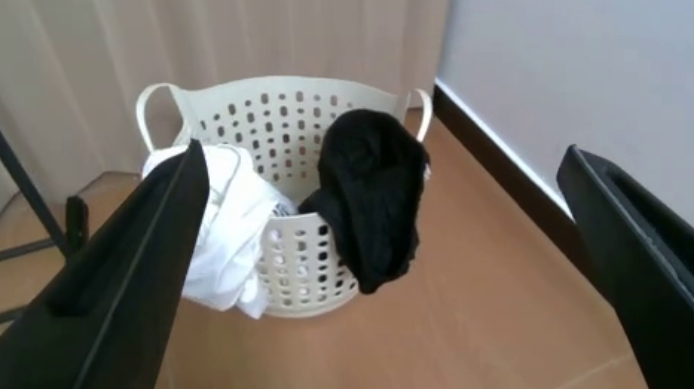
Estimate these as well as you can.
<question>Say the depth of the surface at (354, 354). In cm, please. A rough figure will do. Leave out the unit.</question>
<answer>89</answer>
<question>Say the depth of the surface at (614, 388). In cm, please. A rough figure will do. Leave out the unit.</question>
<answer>85</answer>
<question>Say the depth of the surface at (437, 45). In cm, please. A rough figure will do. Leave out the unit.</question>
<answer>123</answer>
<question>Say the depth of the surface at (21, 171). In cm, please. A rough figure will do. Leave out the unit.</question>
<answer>81</answer>
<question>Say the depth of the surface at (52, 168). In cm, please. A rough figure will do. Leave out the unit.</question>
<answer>105</answer>
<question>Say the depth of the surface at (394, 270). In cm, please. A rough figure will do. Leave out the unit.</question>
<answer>62</answer>
